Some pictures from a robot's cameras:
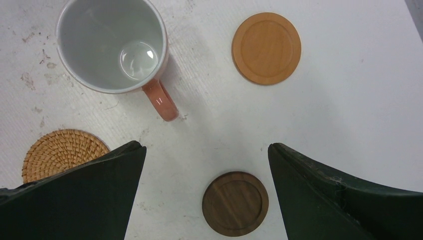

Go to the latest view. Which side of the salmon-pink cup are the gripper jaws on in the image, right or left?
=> right
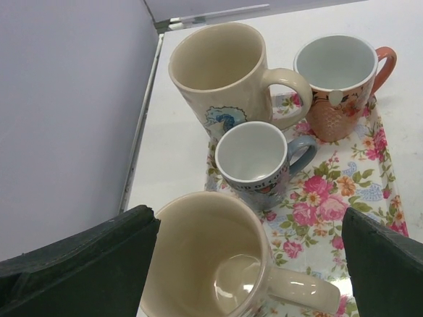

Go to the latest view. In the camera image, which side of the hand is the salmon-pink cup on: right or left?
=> right
